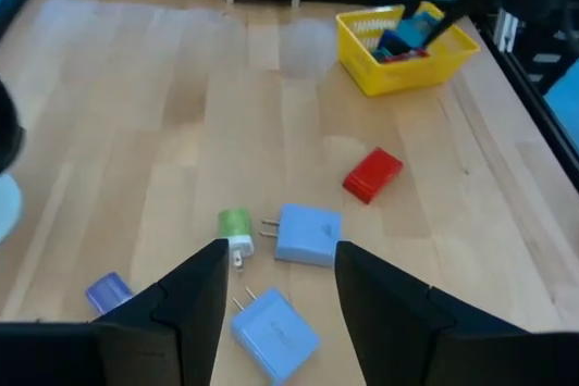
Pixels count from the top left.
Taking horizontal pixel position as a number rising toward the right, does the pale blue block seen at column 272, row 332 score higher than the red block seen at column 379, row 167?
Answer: no
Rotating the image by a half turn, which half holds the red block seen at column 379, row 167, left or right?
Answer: left
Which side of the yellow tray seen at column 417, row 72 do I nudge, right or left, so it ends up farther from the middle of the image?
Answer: left
